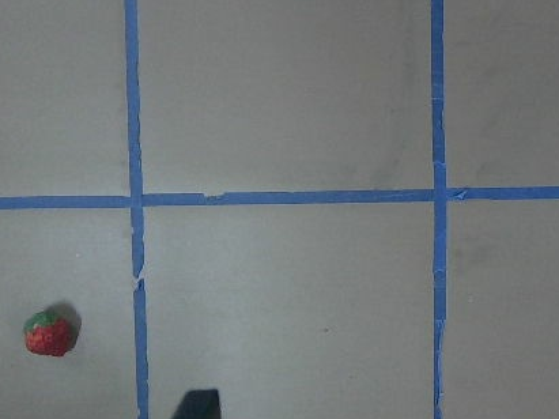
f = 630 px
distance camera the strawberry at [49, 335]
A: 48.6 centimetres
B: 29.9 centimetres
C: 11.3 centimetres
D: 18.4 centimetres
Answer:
A
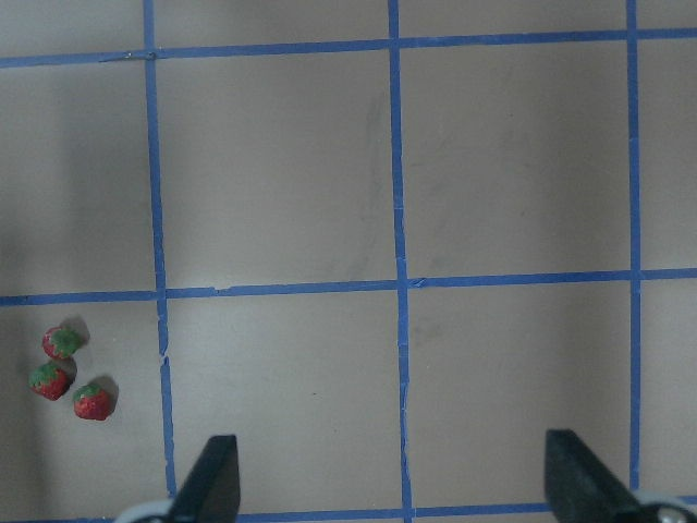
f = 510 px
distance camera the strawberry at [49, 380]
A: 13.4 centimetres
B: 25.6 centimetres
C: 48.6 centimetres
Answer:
C
